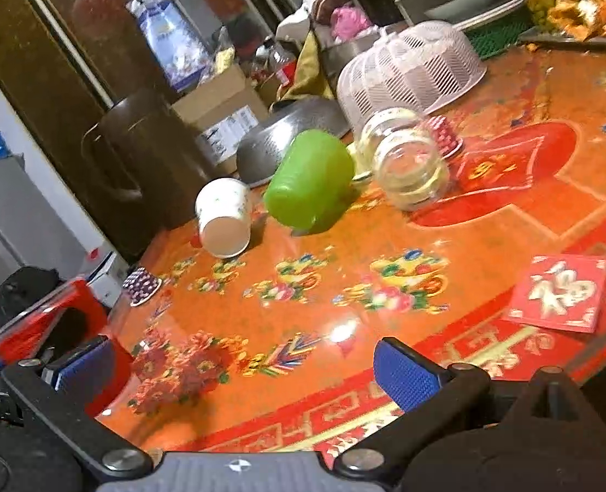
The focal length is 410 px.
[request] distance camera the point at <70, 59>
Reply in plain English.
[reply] 41.8in.
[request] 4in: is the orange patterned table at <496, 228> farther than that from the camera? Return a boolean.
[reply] true
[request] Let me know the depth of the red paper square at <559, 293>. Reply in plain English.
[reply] I'd estimate 6.6in.
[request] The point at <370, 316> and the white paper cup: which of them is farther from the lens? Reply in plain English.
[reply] The white paper cup, by depth.
